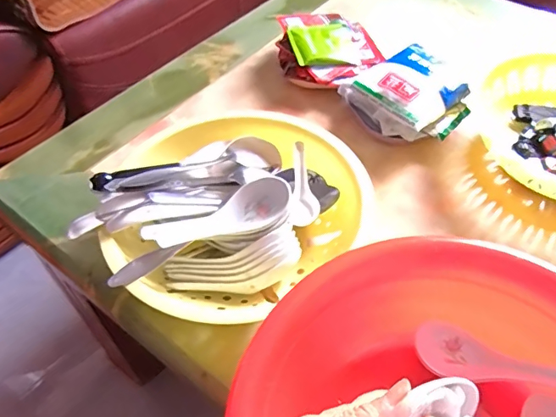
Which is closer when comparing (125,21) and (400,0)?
(400,0)

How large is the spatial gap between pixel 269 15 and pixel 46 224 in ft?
1.613

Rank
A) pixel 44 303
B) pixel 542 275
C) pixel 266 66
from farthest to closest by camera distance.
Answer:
pixel 44 303
pixel 266 66
pixel 542 275

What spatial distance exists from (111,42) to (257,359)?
2.915 ft

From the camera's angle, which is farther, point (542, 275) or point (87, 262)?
point (87, 262)

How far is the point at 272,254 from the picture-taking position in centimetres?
44.2

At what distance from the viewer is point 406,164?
1.878 feet

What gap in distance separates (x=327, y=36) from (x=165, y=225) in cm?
38.3

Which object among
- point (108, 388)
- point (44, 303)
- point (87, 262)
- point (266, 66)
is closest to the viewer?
point (87, 262)

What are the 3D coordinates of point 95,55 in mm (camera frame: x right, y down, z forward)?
(-377, -316, 1009)

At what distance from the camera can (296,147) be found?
530 mm

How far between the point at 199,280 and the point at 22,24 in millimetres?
713

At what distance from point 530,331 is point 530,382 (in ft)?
0.131

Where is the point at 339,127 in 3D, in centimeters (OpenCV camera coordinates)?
(7.9, -10.4, 61.9)

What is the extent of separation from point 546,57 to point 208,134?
433 millimetres

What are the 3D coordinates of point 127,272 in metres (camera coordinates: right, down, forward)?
(-0.127, 0.054, 0.413)

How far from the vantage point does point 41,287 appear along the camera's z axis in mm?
1048

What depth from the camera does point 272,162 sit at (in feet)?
1.740

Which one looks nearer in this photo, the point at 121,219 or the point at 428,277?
the point at 428,277

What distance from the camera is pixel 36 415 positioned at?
0.905 meters

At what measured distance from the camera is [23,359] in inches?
37.91

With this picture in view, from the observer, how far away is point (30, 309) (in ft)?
3.361

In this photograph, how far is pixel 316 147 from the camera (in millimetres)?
529
